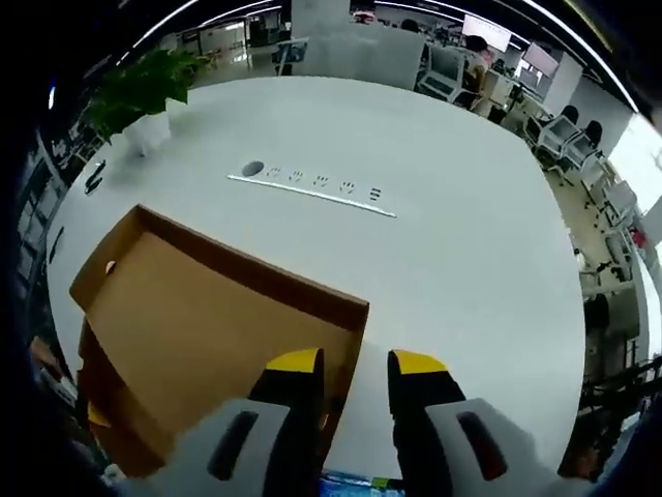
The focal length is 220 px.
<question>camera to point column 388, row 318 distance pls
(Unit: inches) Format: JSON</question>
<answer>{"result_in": 8.9}</answer>
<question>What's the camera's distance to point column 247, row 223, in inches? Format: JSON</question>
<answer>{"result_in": 10.8}</answer>
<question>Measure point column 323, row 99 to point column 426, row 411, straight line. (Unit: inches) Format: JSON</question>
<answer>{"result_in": 25.4}</answer>
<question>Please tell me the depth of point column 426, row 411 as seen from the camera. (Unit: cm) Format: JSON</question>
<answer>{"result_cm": 5.3}</answer>
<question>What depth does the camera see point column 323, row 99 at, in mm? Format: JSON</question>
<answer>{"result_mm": 486}</answer>
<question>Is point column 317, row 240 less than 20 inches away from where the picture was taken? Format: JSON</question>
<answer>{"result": true}</answer>
